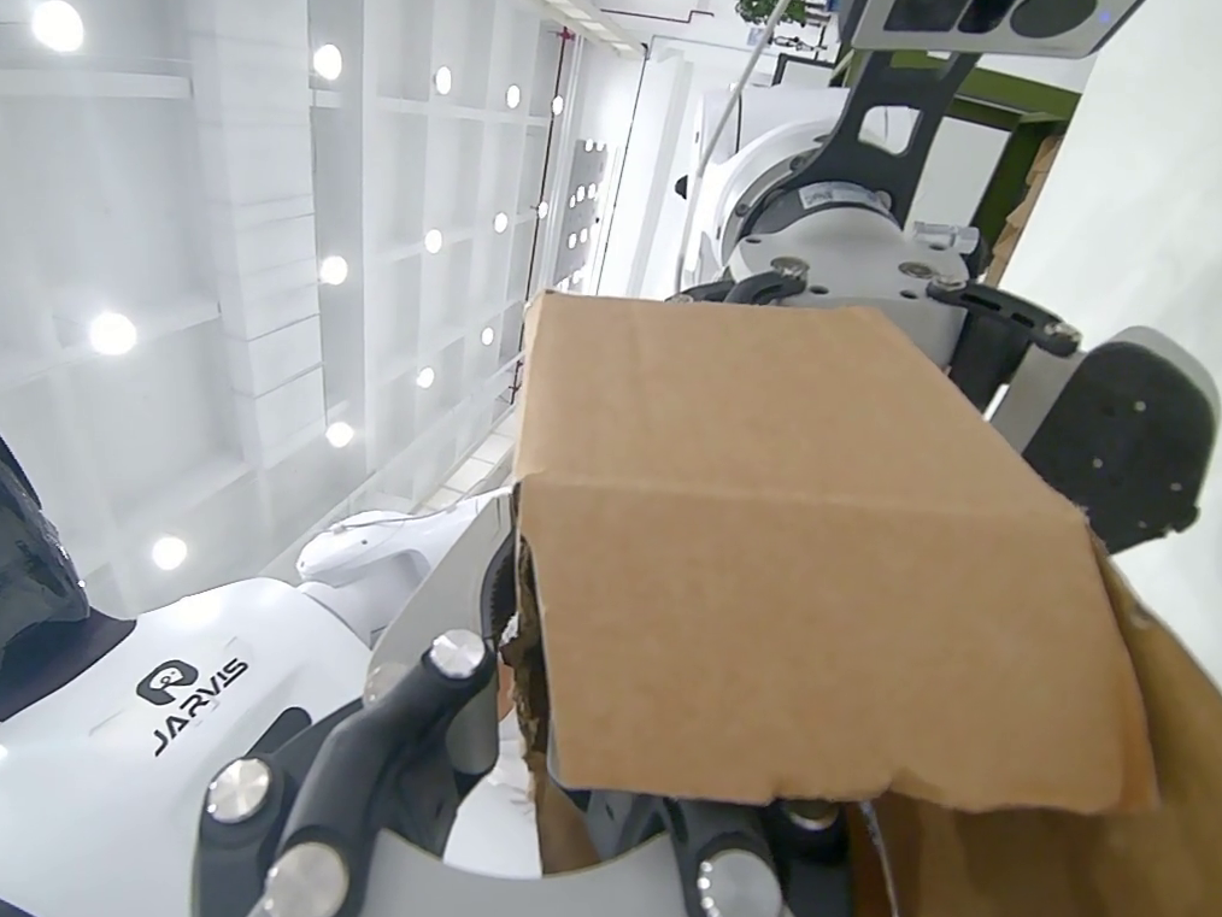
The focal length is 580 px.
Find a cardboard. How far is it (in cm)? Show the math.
Location: (799, 576)
Edge pixels: (527, 543), (1097, 564)
Span in the image = sqrt((1097 - 527)^2 + (564 - 543)^2) = 570 px
Actual span ≈ 7.0 cm
Distance = focal length * actual span / span in the image = 580 * 7.0 / 570 = 7.1 cm
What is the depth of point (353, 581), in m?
0.558
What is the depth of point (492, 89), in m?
5.581
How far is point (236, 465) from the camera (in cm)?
457.6
